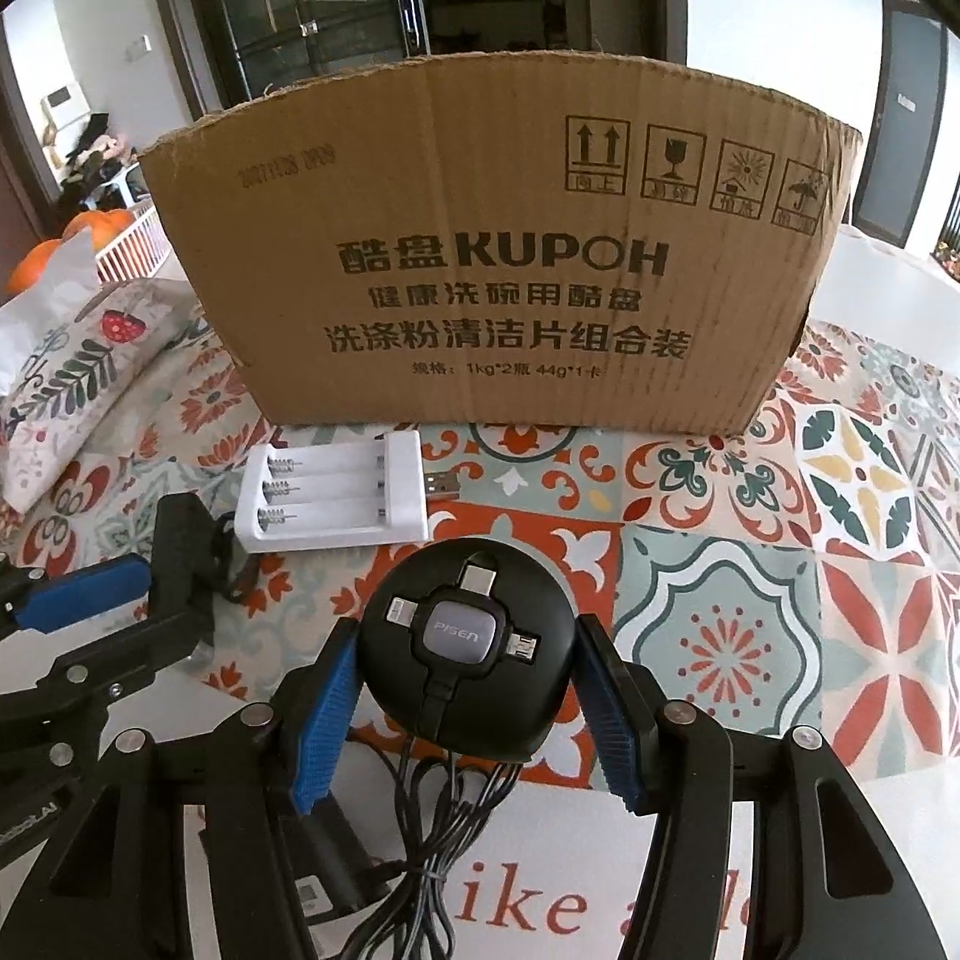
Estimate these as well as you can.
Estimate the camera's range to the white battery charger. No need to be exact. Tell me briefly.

It's 173 mm away.

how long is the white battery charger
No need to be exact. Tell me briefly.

It comes to about 89 mm.

